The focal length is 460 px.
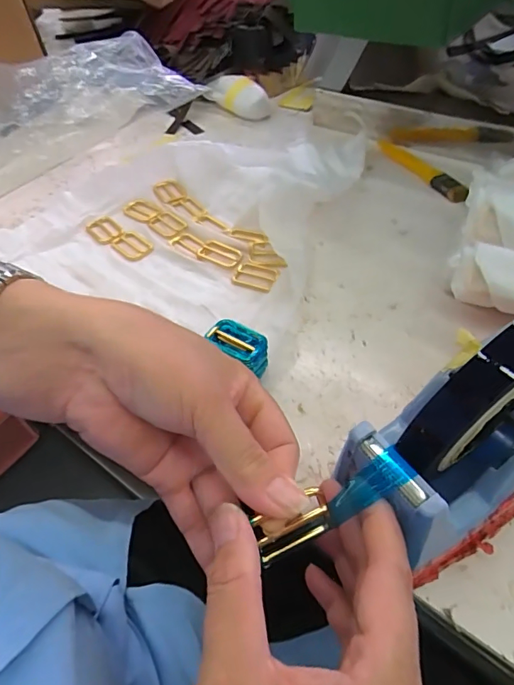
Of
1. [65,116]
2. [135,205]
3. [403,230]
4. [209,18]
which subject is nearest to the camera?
[403,230]

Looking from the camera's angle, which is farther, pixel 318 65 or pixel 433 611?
pixel 318 65

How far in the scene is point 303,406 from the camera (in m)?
0.36

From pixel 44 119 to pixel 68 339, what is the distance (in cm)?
56.6

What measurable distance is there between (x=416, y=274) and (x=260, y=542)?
31.7 cm

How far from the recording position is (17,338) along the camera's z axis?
20.9 cm

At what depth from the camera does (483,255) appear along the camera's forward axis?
1.196 ft

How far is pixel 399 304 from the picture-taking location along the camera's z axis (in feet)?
1.37

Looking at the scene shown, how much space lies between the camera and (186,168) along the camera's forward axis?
22.24 inches

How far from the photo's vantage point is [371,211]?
1.688 feet

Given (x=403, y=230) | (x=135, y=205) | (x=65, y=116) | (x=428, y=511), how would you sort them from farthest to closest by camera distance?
(x=65, y=116), (x=135, y=205), (x=403, y=230), (x=428, y=511)

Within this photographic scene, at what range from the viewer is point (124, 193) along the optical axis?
0.57 m

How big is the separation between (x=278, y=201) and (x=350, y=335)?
162 millimetres

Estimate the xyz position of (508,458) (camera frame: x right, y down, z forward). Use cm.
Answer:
(13.2, 6.1, 24.3)

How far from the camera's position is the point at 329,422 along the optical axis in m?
0.35

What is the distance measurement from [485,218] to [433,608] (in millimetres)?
301

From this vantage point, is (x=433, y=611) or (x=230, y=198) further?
(x=230, y=198)

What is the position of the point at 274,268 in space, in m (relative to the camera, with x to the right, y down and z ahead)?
(0.018, -0.073, 0.460)

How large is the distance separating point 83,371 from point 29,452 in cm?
113.6

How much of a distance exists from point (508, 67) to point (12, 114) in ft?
2.38

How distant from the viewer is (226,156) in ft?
1.84

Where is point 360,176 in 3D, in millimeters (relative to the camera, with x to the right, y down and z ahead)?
(124, -198, 554)

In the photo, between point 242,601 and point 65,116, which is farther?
point 65,116
